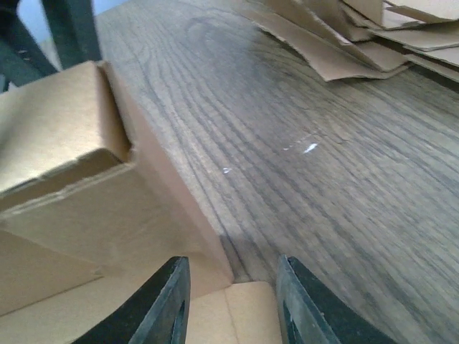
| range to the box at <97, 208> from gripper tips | 2.0 inches |
